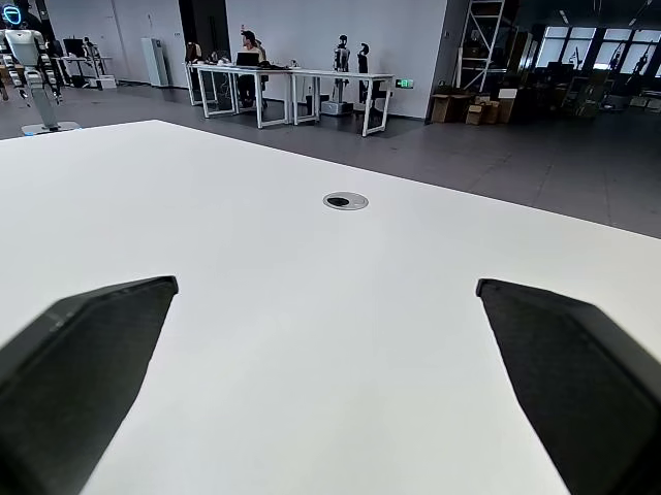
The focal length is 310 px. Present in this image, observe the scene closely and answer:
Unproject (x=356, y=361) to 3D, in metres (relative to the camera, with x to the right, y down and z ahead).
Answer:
(0.017, 0.059, 0.192)

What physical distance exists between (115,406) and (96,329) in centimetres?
1.9

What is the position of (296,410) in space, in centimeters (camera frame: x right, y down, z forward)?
(-1.7, 7.6, 16.3)

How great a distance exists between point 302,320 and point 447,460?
0.117 meters

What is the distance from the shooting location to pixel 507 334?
0.085 metres

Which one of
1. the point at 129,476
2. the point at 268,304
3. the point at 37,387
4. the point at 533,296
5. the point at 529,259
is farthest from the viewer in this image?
the point at 529,259

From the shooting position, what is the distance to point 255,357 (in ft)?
0.627

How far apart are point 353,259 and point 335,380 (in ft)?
0.440

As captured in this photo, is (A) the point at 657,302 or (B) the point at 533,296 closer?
(B) the point at 533,296

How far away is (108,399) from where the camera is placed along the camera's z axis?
2.67 inches

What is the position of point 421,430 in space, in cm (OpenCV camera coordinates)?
(4.6, 8.3, 15.7)

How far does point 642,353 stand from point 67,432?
0.101m

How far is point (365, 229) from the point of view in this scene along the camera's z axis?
0.345 m

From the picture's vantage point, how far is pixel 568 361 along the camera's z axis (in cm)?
6.2

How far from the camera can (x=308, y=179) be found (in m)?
0.476

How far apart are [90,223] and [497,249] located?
0.425m

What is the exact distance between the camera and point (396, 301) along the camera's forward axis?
0.241 metres

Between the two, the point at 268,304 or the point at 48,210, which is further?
the point at 48,210

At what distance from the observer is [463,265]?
0.288 m

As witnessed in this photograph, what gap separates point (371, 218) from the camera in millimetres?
369

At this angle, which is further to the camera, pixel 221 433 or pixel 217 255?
pixel 217 255

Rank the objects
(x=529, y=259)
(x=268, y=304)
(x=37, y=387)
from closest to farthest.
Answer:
(x=37, y=387) → (x=268, y=304) → (x=529, y=259)

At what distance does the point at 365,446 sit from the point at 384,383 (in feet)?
0.126
